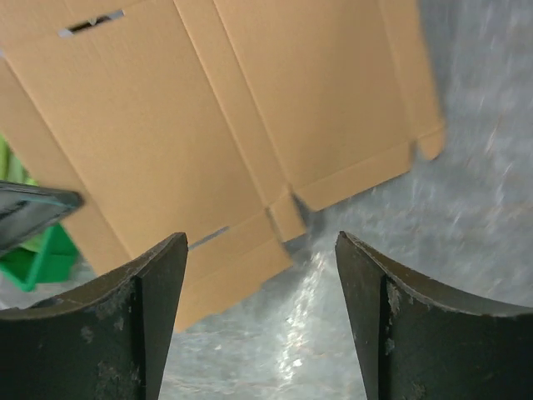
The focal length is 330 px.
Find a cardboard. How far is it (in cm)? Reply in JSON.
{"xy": [189, 114], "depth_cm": 26.5}
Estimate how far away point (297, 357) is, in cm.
33.3
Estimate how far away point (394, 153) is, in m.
0.318
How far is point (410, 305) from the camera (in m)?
0.076
